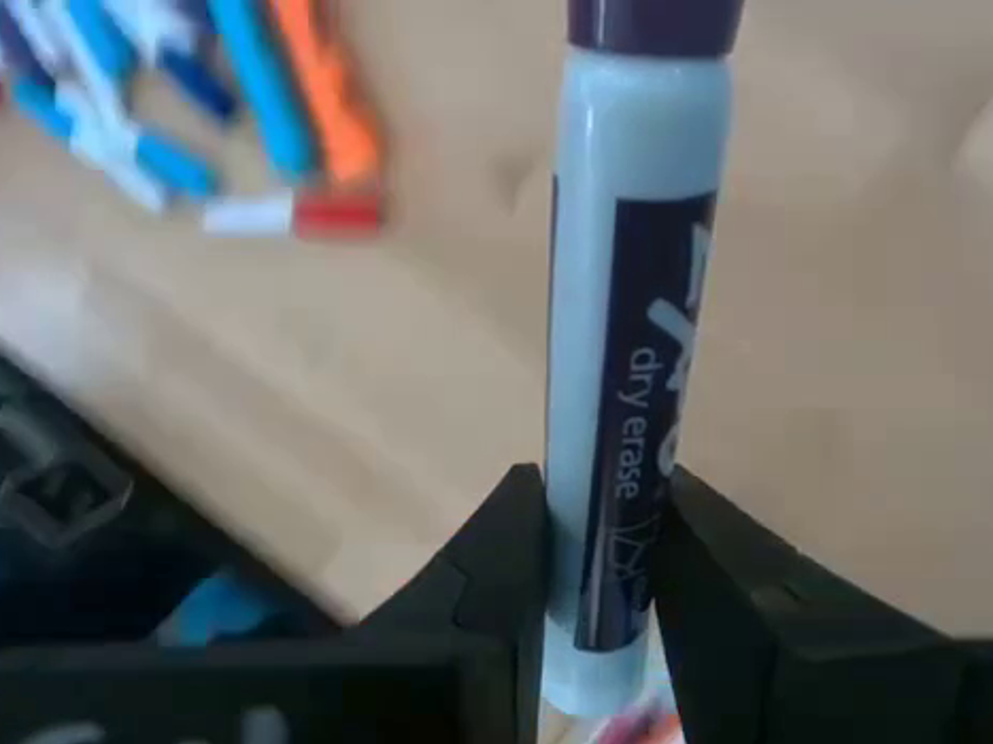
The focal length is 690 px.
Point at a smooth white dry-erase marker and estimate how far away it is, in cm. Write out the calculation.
Location: (636, 364)
Opposite edges: (549, 348), (689, 361)
Apparent span = √((689 − 549)² + (361 − 348)²) = 141 px
True span ≈ 1.5 cm
Depth = focal length × true span ÷ apparent span = 690 × 1.5 ÷ 141 = 7.3 cm
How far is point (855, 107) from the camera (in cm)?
21.6
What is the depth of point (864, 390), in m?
0.241
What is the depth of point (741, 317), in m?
0.247
